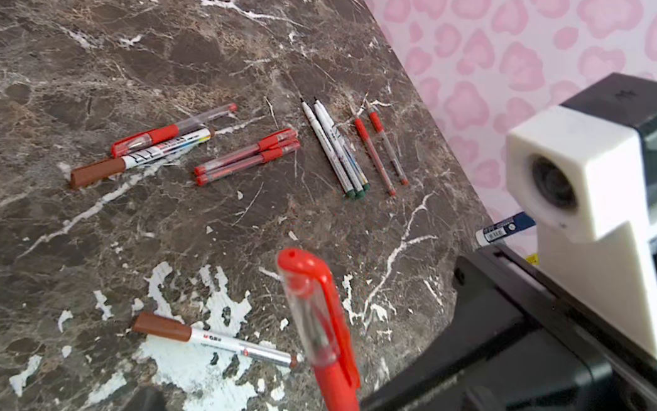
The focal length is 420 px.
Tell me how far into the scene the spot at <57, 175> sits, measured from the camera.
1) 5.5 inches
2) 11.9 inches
2
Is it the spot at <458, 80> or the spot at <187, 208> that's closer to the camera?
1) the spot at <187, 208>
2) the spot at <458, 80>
1
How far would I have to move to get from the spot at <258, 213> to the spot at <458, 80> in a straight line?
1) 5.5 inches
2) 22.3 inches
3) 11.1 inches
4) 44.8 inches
2
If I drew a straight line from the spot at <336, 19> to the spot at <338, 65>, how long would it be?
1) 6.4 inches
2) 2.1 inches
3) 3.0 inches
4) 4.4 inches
4
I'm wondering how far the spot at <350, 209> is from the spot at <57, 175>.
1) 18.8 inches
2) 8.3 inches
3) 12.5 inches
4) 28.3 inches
3
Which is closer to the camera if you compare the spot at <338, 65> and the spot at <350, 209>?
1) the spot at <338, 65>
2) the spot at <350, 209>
2
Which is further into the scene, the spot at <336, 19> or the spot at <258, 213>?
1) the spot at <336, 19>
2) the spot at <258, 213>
1
